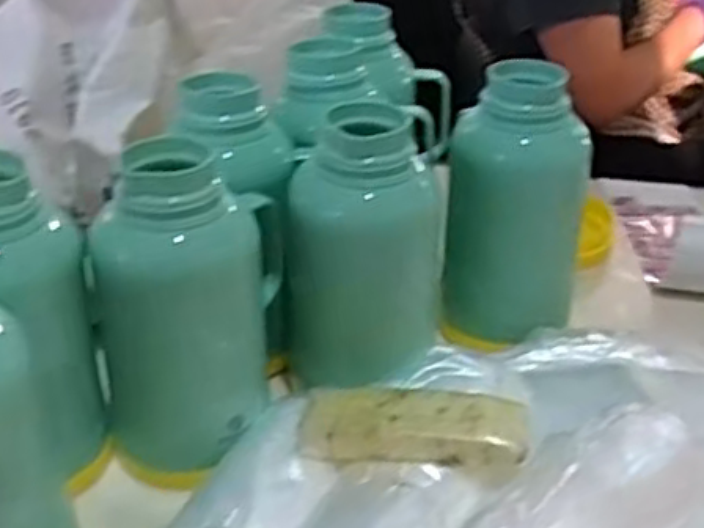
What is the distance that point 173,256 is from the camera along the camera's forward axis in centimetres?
69.6

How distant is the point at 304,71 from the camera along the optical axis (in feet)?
2.951

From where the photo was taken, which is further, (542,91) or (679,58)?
(679,58)

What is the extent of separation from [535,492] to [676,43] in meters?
1.038

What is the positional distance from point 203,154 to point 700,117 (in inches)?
46.22

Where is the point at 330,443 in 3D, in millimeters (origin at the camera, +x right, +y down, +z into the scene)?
(-16, 137, 701)

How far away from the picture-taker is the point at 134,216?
2.237 ft

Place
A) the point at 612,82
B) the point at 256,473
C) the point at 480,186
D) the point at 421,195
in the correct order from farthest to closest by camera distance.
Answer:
the point at 612,82, the point at 480,186, the point at 421,195, the point at 256,473

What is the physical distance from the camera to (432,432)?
691 millimetres

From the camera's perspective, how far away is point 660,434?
0.655 m

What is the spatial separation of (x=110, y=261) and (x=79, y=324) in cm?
6.5

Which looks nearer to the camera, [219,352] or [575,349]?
[219,352]

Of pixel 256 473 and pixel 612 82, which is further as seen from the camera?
pixel 612 82

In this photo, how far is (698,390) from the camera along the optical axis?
0.780m

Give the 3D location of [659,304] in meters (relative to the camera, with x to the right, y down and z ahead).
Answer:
(0.337, 0.044, 1.011)

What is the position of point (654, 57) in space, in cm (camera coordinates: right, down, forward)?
(46.3, -31.6, 141.7)

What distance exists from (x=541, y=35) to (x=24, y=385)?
3.482ft

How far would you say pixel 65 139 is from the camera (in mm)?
845

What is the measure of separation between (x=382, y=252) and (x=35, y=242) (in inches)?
11.04

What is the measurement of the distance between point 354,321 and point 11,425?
329mm

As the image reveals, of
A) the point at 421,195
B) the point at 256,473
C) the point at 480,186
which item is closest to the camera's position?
the point at 256,473

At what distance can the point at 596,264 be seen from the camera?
3.651 ft

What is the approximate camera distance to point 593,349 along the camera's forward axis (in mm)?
839
